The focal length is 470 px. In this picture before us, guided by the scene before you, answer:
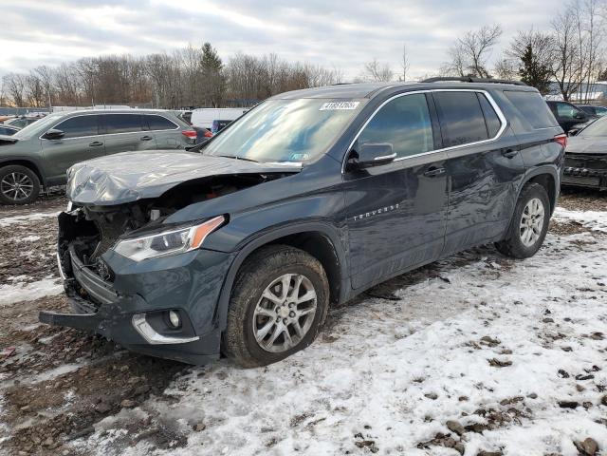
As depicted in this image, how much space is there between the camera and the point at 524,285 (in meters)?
4.40

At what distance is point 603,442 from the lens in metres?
2.36

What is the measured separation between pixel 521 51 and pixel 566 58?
3771 mm

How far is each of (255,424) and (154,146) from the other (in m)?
8.30

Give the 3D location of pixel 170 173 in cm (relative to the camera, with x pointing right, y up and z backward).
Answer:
(-86, 35, -305)

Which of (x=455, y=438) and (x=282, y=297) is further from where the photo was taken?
(x=282, y=297)

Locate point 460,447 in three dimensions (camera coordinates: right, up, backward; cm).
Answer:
(78, -110, -236)

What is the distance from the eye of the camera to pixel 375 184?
135 inches

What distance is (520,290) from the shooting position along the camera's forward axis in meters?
4.29

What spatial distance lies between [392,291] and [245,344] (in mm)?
1859

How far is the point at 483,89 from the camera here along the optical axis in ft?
15.0

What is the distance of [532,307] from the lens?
12.9 ft

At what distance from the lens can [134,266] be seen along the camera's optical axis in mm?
2623

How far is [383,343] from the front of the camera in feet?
11.1

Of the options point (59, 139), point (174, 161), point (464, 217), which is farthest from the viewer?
point (59, 139)

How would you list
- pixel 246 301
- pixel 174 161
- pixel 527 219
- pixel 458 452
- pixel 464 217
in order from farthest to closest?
pixel 527 219, pixel 464 217, pixel 174 161, pixel 246 301, pixel 458 452

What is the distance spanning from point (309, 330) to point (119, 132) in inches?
314

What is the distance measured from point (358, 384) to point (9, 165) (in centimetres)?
853

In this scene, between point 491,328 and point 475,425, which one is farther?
point 491,328

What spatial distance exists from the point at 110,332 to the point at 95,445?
1.99 feet

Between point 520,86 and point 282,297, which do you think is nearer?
point 282,297

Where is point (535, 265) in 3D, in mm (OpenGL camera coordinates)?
(2436, -394, -4957)

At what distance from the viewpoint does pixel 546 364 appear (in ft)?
10.0
